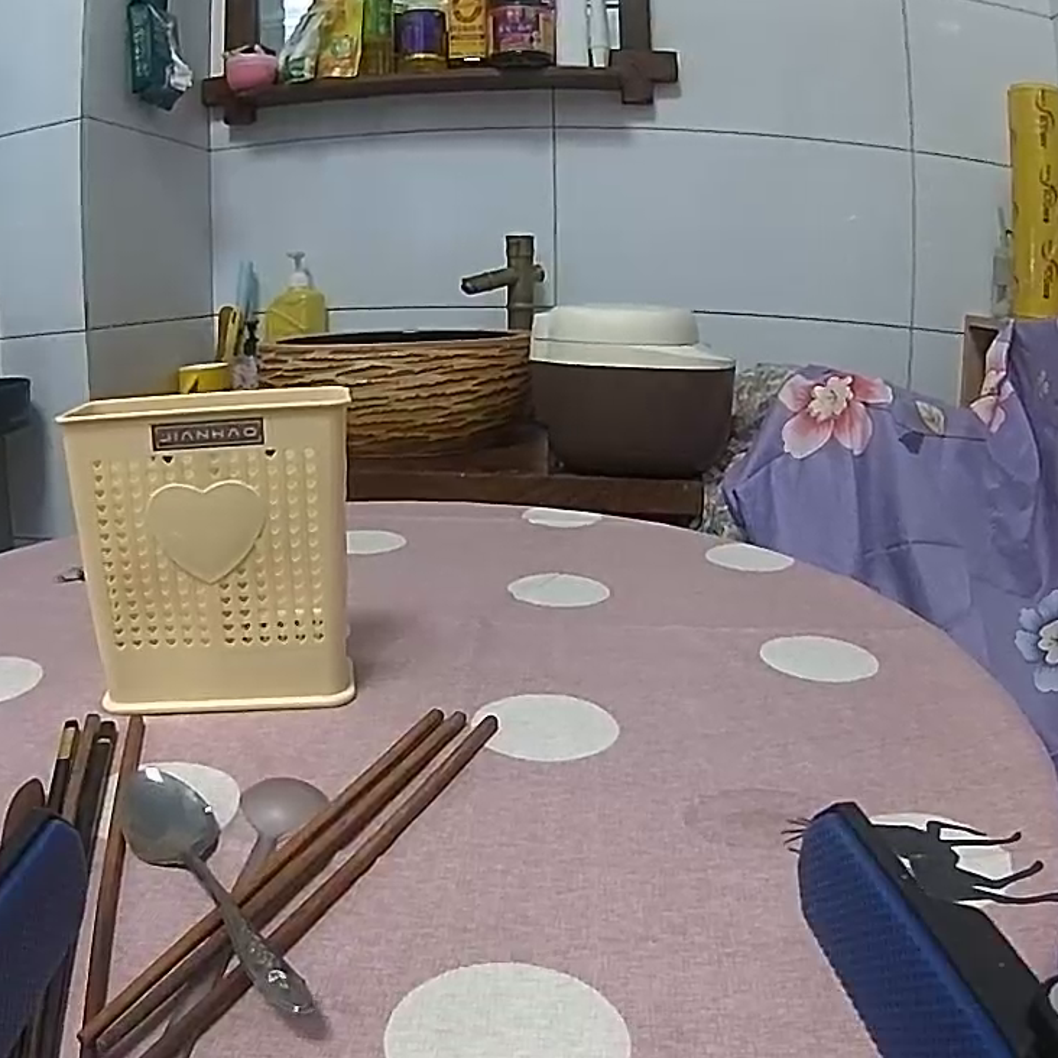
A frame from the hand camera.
Prompt: I need to know which is nearer the camera, the steel spoon seen at 168,824 or the cream utensil basket seen at 208,497.
Response: steel spoon

Prompt: How wide is the cream utensil basket seen at 208,497 from the gripper's point of view, in metres?
Response: 0.13

